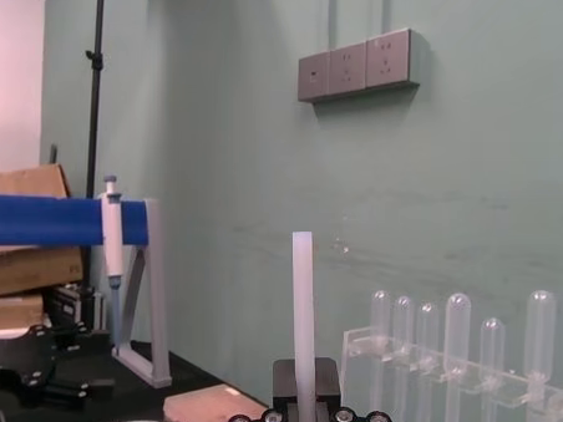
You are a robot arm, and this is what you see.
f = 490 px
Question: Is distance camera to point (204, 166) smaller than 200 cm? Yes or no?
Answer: yes

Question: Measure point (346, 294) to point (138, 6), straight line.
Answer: around 1254 mm

